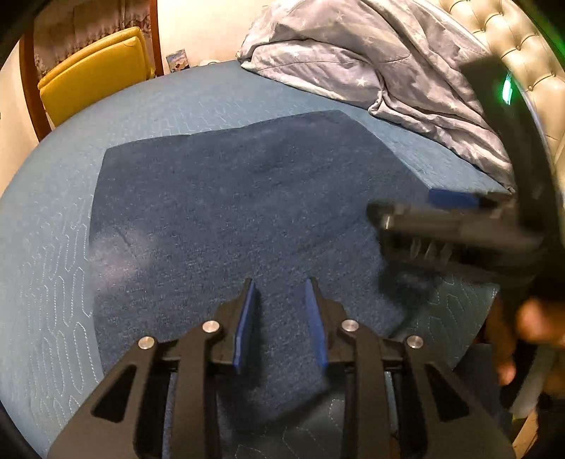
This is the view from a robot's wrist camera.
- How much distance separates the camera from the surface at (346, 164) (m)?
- The distance between the lens and the surface at (346, 164) is 0.21m.
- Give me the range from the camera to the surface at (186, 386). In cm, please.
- In camera coordinates, the surface at (186, 386) has a depth of 5cm.
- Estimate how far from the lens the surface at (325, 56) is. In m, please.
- The surface at (325, 56) has a depth from the camera of 0.44m.
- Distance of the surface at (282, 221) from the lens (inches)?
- From where the picture was taken, the surface at (282, 221) is about 6in away.
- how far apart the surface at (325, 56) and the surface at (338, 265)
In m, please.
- The straight-line distance between the surface at (325, 56) and the surface at (338, 265) is 0.59m.
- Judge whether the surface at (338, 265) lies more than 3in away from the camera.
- yes
